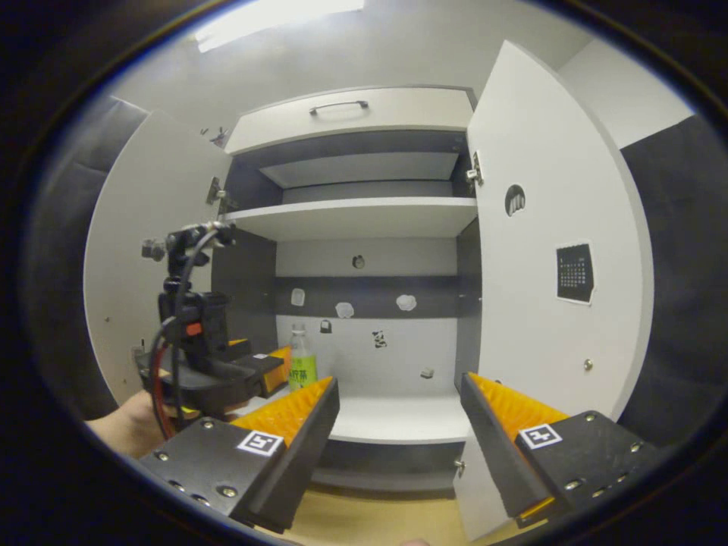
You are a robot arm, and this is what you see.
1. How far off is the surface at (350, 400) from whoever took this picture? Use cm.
~53.9 cm.
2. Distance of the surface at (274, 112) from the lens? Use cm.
~41.5 cm.
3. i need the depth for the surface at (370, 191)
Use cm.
~67.1 cm.
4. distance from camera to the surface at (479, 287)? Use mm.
~387 mm.
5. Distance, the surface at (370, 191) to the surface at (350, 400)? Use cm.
~65.2 cm.
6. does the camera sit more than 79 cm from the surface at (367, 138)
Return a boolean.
False
